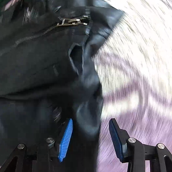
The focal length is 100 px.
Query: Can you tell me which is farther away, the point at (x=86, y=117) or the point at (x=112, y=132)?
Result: The point at (x=86, y=117)
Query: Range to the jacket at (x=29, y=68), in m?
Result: 0.119 meters
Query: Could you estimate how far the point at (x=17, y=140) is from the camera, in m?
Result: 0.121 meters
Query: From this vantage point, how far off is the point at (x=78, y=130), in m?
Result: 0.111 meters
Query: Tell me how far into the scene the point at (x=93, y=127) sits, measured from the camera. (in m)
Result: 0.111 meters
